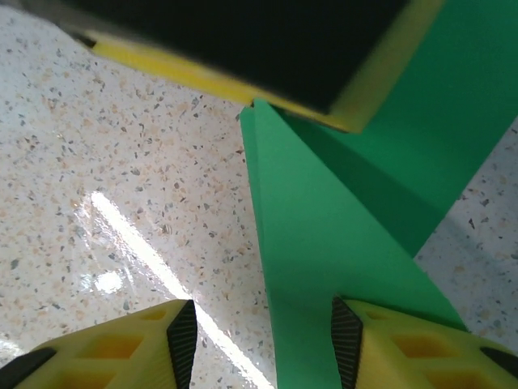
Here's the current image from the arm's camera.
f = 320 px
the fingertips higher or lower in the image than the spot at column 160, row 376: Higher.
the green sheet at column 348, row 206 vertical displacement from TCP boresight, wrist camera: 0.03 m up.
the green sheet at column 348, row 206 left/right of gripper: Right.
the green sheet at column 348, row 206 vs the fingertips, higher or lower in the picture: Higher.
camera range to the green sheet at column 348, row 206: 0.09 m.
